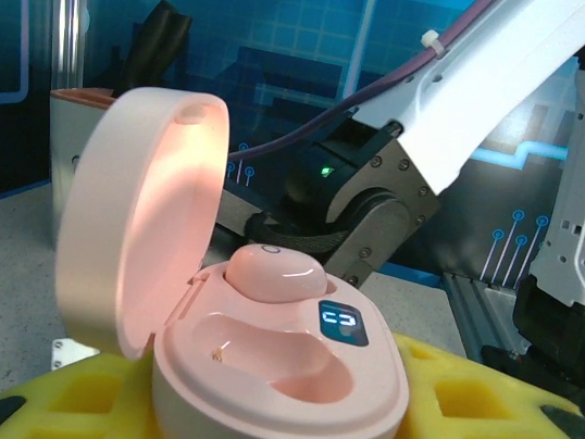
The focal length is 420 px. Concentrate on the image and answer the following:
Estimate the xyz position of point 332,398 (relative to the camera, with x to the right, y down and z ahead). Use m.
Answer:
(0.006, 0.026, 0.063)

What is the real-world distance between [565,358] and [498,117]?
0.247 m

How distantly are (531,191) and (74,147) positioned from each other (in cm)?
65.5

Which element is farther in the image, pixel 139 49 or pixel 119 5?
pixel 119 5

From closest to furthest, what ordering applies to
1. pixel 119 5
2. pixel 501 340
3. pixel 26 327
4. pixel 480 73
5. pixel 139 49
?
pixel 480 73, pixel 26 327, pixel 139 49, pixel 501 340, pixel 119 5

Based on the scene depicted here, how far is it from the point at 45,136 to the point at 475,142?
762mm

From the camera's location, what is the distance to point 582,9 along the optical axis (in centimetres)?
22.8

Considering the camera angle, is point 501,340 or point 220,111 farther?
point 501,340

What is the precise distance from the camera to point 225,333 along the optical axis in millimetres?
72

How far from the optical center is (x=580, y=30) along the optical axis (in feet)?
0.764

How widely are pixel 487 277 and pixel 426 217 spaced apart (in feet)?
1.817

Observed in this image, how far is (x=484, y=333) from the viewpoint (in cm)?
57.2

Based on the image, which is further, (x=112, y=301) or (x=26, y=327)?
(x=26, y=327)

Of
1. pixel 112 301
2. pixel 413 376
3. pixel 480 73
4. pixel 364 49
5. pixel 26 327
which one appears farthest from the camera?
pixel 364 49

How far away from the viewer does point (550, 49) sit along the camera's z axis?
0.233 metres

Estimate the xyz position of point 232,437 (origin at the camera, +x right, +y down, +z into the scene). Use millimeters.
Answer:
(-7, 26, 52)

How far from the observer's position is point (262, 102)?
0.706 meters

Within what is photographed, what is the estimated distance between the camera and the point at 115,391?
6.8 centimetres

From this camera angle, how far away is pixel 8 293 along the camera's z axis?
0.438 meters

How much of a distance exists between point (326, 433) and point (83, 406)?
0.041 metres

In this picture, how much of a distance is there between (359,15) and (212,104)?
0.645 metres

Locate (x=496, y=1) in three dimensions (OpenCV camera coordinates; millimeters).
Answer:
(112, -120, 230)

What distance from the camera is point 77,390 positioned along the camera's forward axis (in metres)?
0.067
